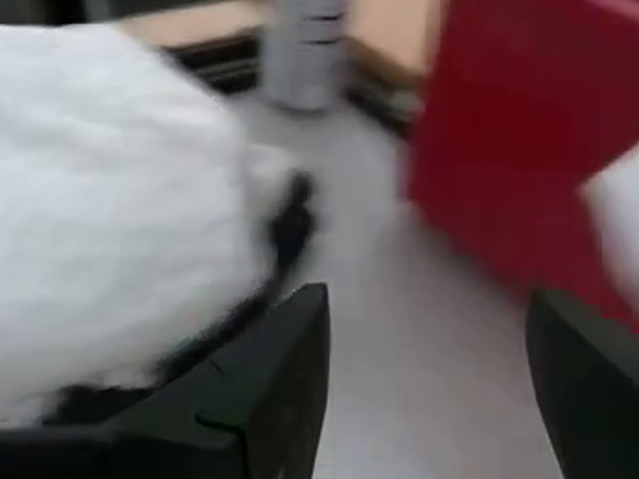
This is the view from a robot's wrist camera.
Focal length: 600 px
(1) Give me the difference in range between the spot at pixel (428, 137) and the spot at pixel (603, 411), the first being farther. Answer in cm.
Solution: 31.9cm
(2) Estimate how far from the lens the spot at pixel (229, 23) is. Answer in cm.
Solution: 68.0cm
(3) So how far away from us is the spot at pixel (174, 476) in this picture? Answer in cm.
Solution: 4.4cm
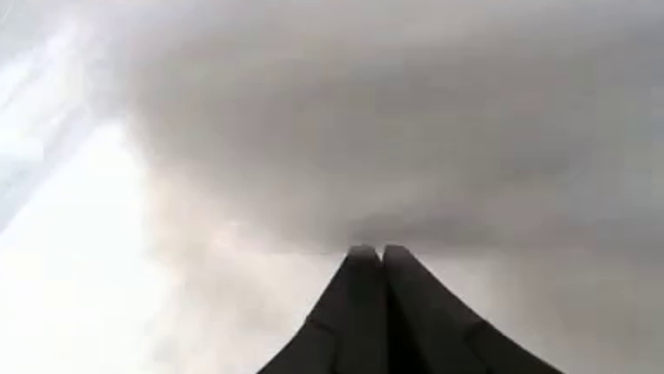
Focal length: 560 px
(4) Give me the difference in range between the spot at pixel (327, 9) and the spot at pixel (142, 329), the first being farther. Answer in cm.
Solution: 3.9cm
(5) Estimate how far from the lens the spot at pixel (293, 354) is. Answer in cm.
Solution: 6.5cm
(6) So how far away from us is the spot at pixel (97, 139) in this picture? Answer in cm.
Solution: 24.3cm
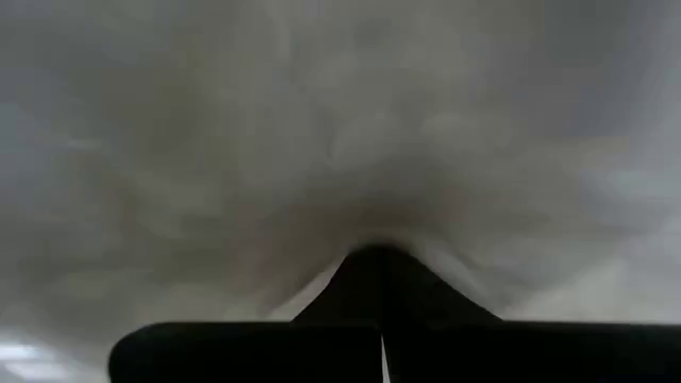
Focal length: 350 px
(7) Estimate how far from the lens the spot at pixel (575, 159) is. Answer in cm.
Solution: 8.7cm
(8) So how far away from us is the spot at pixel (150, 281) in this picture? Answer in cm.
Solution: 9.6cm
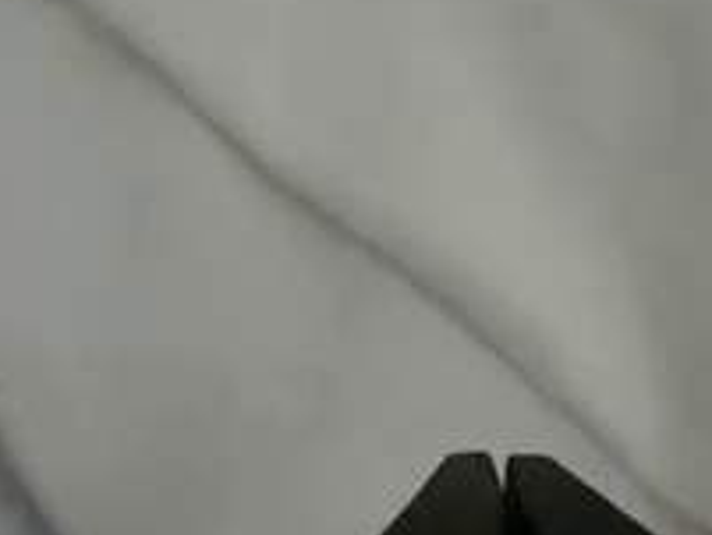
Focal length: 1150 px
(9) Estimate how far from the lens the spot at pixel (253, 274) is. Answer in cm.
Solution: 14.3cm
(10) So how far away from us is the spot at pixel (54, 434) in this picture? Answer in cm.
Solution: 12.4cm
